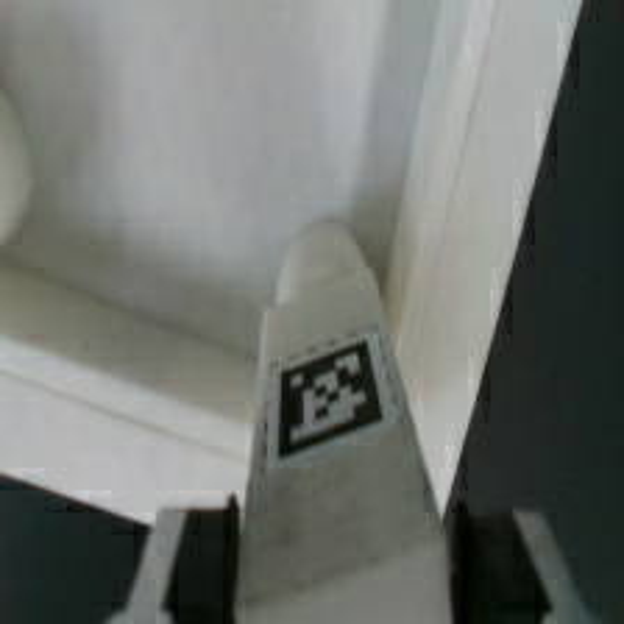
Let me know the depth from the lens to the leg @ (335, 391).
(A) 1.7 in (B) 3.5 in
B

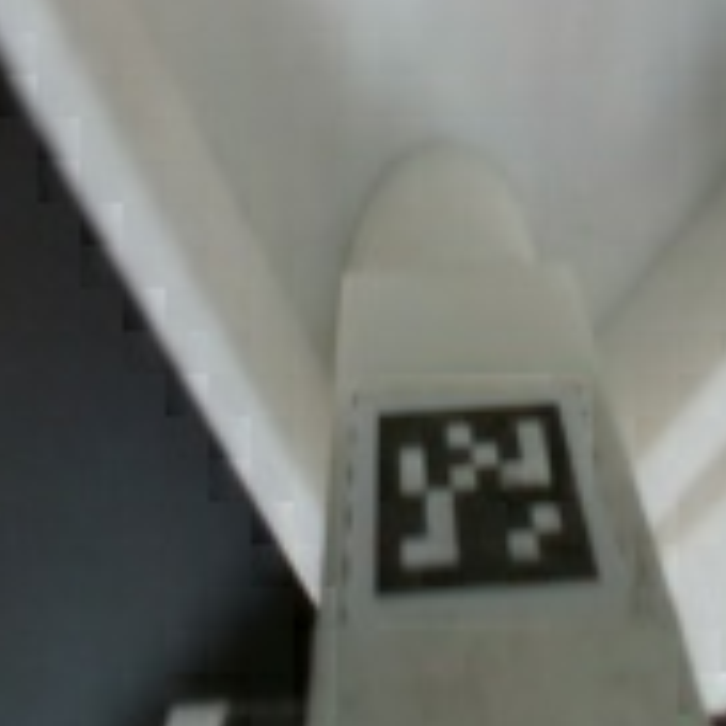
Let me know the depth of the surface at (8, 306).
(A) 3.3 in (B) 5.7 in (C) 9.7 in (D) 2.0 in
B

